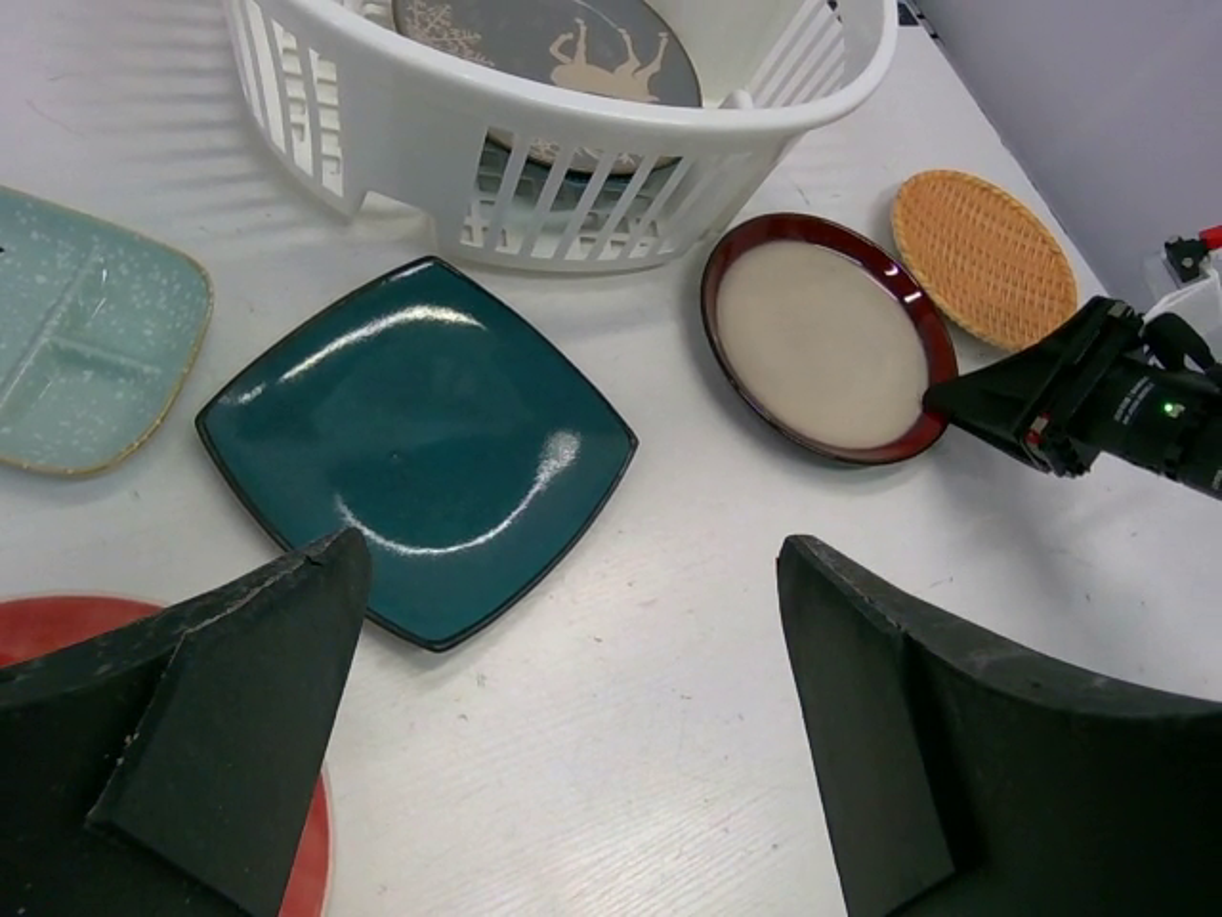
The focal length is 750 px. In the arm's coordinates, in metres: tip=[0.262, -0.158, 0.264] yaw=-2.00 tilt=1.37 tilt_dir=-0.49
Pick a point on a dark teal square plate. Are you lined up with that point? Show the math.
Dark teal square plate: pixel (413, 419)
Where the gripper would land if it went straight down: (421, 725)
Gap right in the image ~ -0.025 m
Gap up in the image ~ 0.150 m
Image right, in the arm's axes = (cos(yaw), sin(yaw)) = (cos(-2.00), sin(-2.00)) = (-0.416, -0.909)
Image up, in the arm's axes = (-sin(yaw), cos(yaw)) = (0.909, -0.416)
Move = gap right * image right + gap up * image up = -0.025 * (-0.416, -0.909) + 0.150 * (0.909, -0.416) = (0.147, -0.040) m
New position = tip + move = (0.262, -0.158) + (0.147, -0.040) = (0.409, -0.198) m
Length of the move = sqrt(0.147**2 + (-0.040)**2) = 0.152 m
Lined up (within 0.02 m)? 0.152 >= 0.02, so no
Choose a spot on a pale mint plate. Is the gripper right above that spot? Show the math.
Pale mint plate: pixel (104, 306)
Where the gripper would land if it went straight down: (421, 725)
Gap right in the image ~ -0.185 m
Gap up in the image ~ 0.190 m
Image right, in the arm's axes = (cos(yaw), sin(yaw)) = (cos(-2.00), sin(-2.00)) = (-0.416, -0.909)
Image up, in the arm's axes = (-sin(yaw), cos(yaw)) = (0.909, -0.416)
Move = gap right * image right + gap up * image up = -0.185 * (-0.416, -0.909) + 0.190 * (0.909, -0.416) = (0.250, 0.089) m
New position = tip + move = (0.262, -0.158) + (0.250, 0.089) = (0.512, -0.069) m
Length of the move = sqrt(0.250**2 + 0.089**2) = 0.265 m
Lined up (within 0.02 m)? 0.265 >= 0.02, so no
